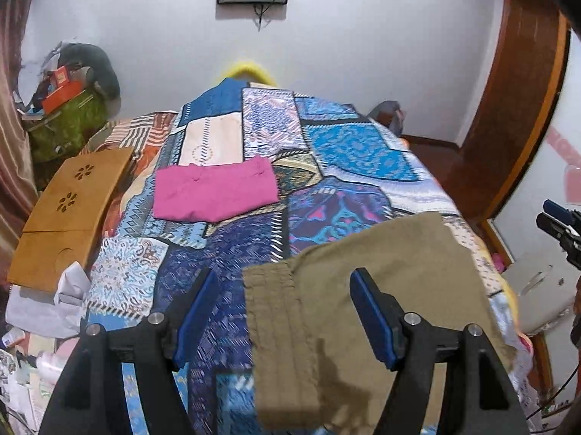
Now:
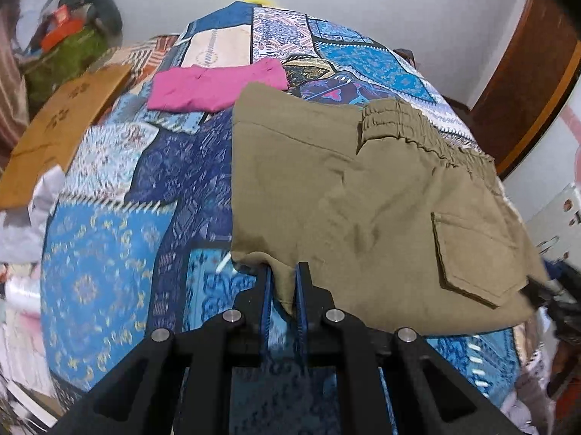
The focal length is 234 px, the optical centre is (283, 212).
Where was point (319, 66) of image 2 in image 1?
[306, 168]
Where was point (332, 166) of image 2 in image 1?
[311, 316]
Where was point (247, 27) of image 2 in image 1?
[238, 115]
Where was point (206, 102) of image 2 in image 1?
[206, 213]
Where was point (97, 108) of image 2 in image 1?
[104, 198]
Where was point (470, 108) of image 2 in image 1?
[459, 146]
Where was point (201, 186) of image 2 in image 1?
[215, 321]
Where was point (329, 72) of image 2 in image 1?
[315, 176]
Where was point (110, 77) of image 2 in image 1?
[113, 162]
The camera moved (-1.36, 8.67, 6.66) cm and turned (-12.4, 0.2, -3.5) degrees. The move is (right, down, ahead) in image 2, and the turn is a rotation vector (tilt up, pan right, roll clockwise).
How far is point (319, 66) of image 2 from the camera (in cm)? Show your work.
In image 1: (306, 168)
Lens distortion: too large to triangulate
Estimated depth ≈ 36.7 cm
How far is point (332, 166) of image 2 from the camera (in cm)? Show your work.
In image 1: (311, 316)
Lens distortion: too large to triangulate
Estimated depth ≈ 16.0 cm
